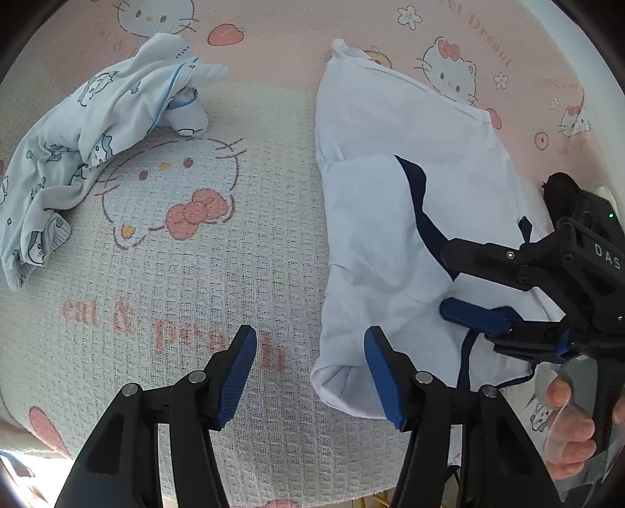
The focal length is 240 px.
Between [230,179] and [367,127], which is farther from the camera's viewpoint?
[367,127]

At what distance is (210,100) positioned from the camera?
20.1 centimetres

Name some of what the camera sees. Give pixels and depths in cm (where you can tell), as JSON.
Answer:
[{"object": "bed blanket", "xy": [203, 281], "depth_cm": 14.2}, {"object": "crumpled pale blue printed garment", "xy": [78, 156]}, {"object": "white shirt", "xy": [390, 219]}]

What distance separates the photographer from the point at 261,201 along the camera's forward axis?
0.171 meters

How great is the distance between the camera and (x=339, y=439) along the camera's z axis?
12.4 centimetres

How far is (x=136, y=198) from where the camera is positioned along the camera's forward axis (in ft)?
0.481

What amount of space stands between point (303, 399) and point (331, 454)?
0.149 ft

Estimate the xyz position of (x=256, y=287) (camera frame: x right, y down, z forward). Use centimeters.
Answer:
(-3.3, 1.6, 14.9)

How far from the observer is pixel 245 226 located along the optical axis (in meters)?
0.161

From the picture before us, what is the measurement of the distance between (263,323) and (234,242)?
5.6 centimetres

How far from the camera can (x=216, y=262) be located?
0.148 metres

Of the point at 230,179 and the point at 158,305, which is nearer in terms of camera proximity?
the point at 158,305

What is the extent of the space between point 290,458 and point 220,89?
0.352 meters

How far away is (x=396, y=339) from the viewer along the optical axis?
14.8 centimetres

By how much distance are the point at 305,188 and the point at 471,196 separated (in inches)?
7.89

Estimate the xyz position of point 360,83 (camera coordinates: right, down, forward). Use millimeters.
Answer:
(72, -246, 255)

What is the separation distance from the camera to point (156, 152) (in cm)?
16.4

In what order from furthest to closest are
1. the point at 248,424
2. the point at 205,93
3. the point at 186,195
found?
the point at 205,93
the point at 186,195
the point at 248,424
